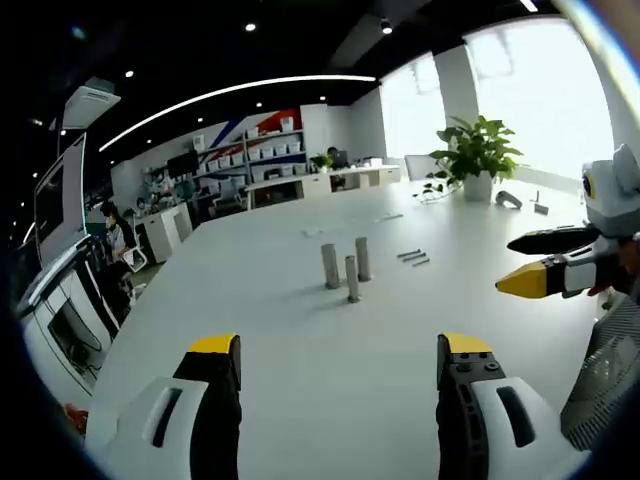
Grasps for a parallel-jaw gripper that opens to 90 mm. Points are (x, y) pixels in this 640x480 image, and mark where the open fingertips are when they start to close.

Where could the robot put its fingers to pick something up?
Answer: [[338, 285], [364, 272]]

